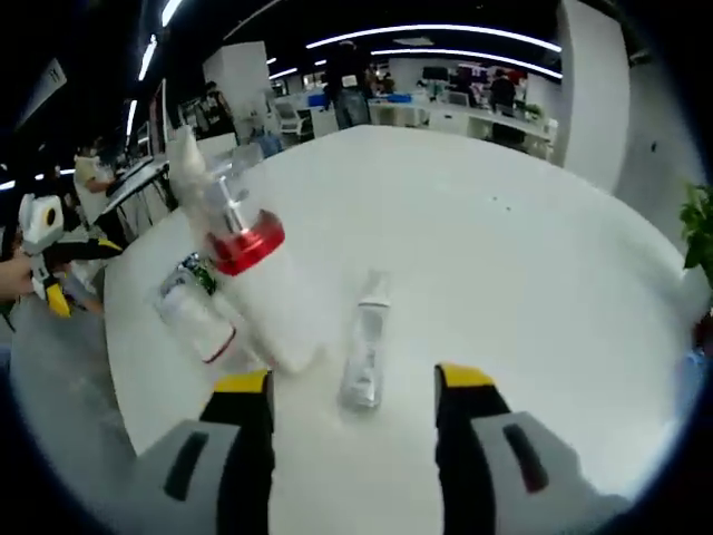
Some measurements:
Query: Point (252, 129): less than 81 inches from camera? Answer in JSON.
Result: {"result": false}
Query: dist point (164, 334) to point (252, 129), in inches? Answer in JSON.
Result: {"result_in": 168.5}
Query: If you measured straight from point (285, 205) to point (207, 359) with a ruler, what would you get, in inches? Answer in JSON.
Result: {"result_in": 13.3}
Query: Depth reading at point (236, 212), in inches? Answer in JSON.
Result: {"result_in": 3.5}
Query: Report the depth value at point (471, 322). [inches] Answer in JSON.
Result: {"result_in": 7.6}
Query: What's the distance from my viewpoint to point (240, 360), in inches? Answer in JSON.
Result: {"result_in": 7.2}
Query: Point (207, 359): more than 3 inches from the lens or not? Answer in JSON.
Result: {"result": true}
